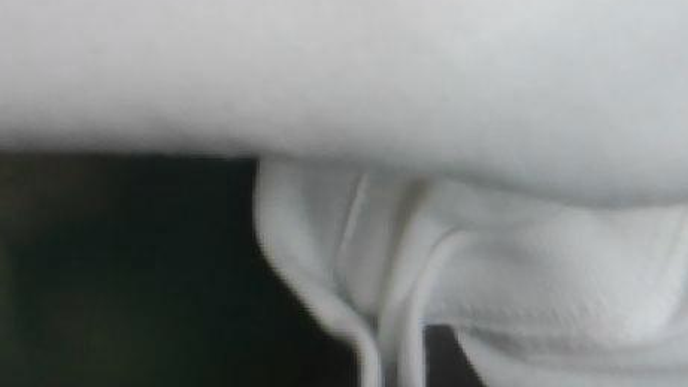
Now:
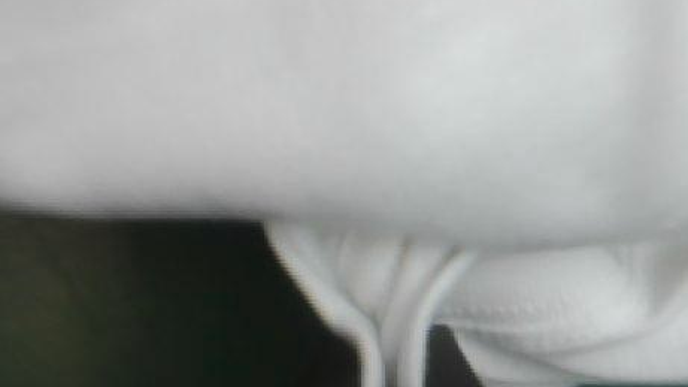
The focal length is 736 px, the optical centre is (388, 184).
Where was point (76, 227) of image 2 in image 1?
out of view
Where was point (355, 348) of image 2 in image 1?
on the gripper
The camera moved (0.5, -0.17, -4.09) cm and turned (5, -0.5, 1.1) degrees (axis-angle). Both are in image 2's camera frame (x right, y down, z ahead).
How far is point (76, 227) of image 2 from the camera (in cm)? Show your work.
Same point in image 1: out of view, so can't triangulate
Estimated depth ~ 14.3 cm
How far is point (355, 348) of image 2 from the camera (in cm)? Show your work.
Same point in image 1: it moves with the camera, so can't triangulate
Estimated depth ~ 10.5 cm
